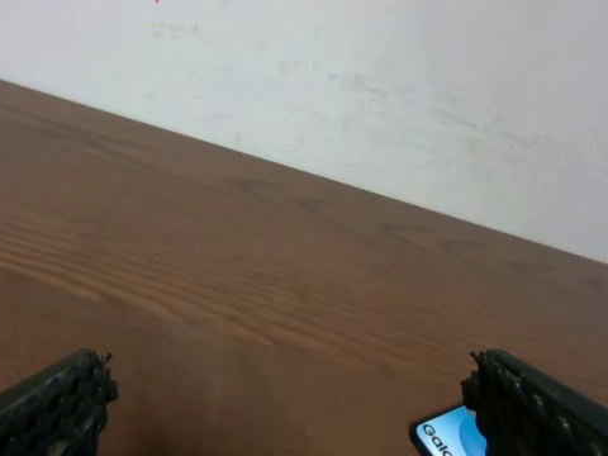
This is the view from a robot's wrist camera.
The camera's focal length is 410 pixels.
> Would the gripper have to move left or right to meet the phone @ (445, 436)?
right
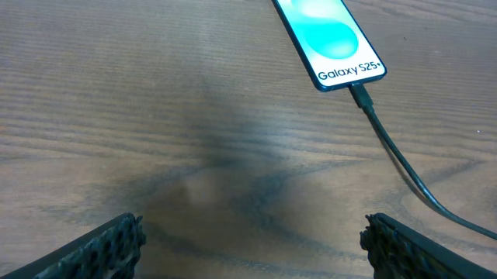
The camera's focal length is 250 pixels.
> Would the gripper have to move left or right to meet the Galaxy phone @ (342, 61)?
right
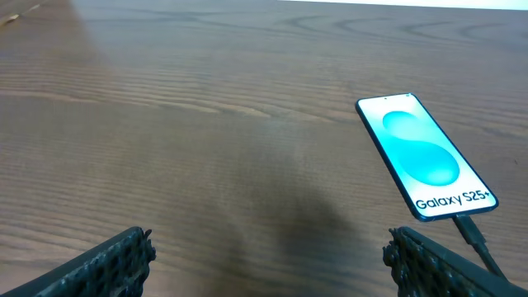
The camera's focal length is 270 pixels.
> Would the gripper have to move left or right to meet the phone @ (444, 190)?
right
